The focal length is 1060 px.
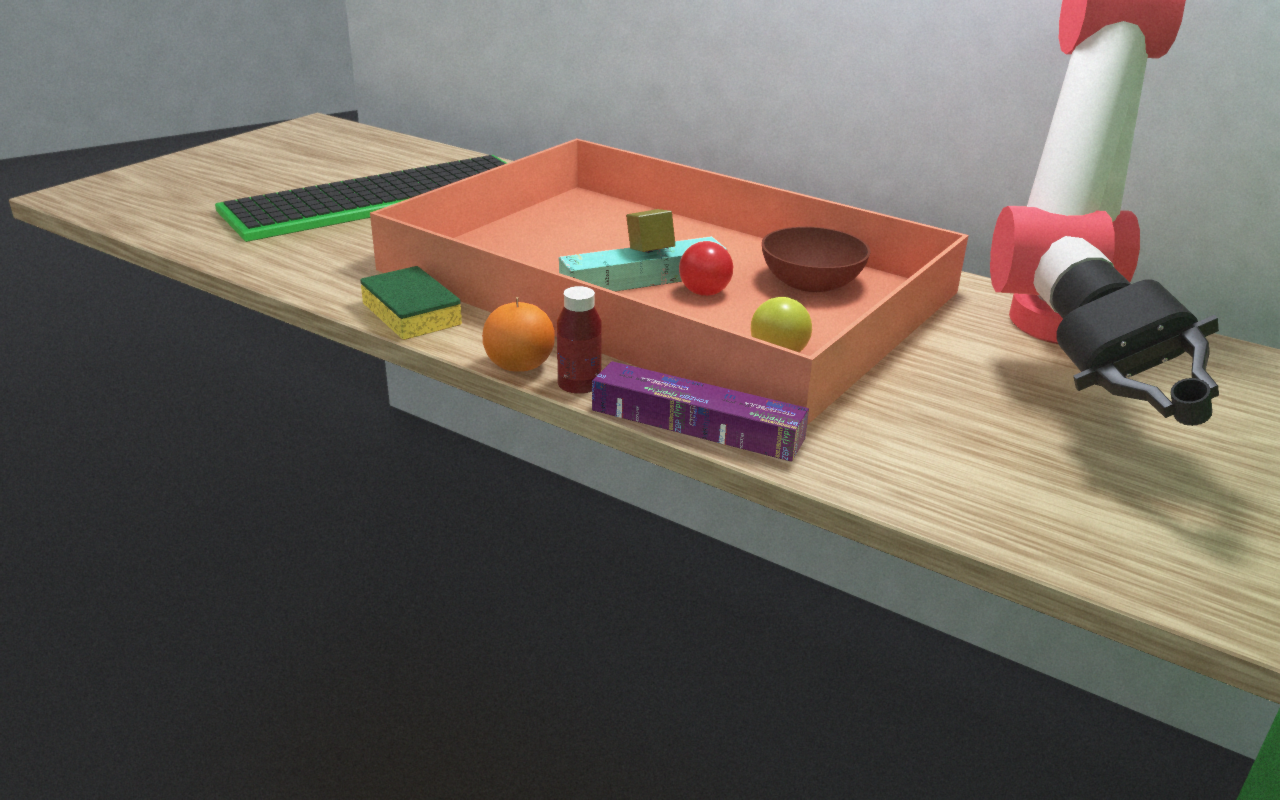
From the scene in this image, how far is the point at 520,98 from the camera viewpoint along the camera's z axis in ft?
5.82

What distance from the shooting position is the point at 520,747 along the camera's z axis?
1.52 meters

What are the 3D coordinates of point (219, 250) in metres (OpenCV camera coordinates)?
(-0.540, -0.192, 1.355)

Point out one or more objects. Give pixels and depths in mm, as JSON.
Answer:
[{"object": "sponge", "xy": [411, 302], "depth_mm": 1164}, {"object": "box", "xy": [701, 410], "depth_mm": 983}]

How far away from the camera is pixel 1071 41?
1.11 metres

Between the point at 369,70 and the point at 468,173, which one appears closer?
the point at 468,173

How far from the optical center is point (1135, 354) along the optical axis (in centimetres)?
93.6

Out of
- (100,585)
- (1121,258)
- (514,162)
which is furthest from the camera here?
(100,585)

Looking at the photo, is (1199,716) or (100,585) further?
(100,585)

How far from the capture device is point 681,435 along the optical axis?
1.00 m

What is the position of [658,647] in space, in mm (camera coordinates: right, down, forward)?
(30, 399, 1704)

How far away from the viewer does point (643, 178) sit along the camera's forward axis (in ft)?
4.96

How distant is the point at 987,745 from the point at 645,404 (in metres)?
0.89

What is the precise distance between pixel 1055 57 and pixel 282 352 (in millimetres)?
1866

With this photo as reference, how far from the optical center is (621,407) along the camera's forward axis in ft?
3.35

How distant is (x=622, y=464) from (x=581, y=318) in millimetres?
997

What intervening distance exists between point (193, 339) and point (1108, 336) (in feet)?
7.30

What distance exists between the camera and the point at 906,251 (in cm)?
131.5
